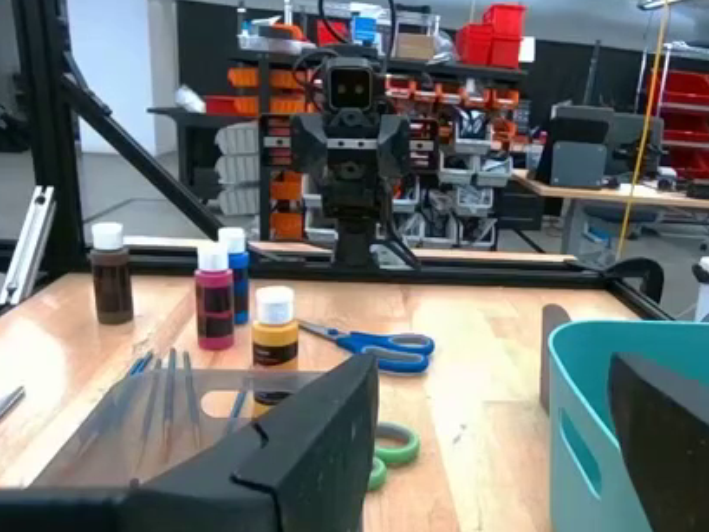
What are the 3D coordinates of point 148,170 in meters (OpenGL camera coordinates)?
(-0.245, 0.115, -0.723)

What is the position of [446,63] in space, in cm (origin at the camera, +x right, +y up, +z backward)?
(37.4, 81.3, -222.8)

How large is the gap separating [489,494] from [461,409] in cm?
10.6

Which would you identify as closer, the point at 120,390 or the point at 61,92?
the point at 120,390

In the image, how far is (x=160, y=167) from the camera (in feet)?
2.390

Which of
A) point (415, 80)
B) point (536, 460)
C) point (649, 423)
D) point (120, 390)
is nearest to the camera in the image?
point (649, 423)

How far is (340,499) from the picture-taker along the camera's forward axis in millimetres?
81

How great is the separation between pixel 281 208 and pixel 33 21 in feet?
7.167

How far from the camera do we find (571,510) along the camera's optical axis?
0.909 ft

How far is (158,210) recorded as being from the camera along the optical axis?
4240mm

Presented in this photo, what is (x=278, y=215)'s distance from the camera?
9.399 feet

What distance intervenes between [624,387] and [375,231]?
68.9 centimetres

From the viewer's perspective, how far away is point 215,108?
14.916 feet

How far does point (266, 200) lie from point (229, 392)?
241.7cm

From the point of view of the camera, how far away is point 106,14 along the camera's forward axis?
519.9 cm

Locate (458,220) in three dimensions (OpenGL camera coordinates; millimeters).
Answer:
(465, 198, -2435)

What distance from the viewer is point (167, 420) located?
433mm

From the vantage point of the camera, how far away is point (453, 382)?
50.1 centimetres

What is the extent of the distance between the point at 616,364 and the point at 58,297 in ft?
2.253

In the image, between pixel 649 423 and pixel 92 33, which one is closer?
pixel 649 423

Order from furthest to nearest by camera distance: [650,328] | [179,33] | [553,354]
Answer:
1. [179,33]
2. [650,328]
3. [553,354]

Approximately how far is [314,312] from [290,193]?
2.211m

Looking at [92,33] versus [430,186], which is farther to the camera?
[92,33]
